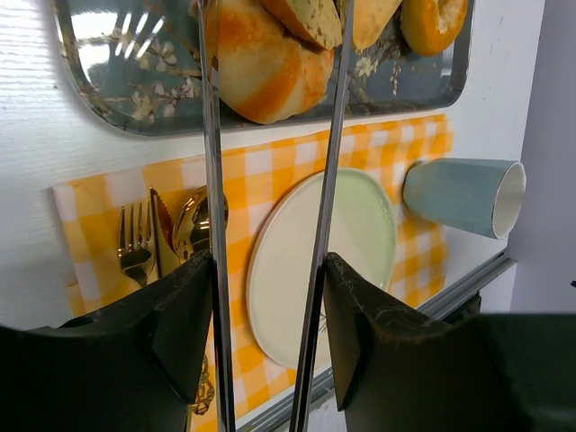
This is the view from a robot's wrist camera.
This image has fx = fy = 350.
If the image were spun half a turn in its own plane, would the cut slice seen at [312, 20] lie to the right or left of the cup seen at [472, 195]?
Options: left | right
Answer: right
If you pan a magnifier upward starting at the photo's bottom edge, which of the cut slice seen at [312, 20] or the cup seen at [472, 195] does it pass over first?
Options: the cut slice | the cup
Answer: the cup
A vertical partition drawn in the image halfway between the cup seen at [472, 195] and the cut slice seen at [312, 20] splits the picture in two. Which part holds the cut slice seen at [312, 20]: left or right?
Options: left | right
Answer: left
